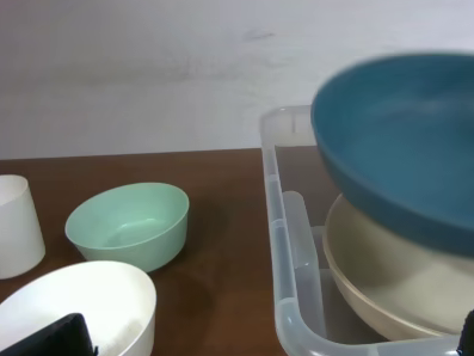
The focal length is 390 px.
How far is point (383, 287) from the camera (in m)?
0.307
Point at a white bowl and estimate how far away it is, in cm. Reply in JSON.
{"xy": [103, 289], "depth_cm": 31.5}
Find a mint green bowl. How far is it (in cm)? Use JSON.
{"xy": [127, 226], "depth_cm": 43.3}
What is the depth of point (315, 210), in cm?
41.5
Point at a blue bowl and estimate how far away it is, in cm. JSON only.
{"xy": [418, 122], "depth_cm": 28.3}
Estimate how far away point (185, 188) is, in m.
0.523
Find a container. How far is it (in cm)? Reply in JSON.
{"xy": [333, 355], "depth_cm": 13.8}
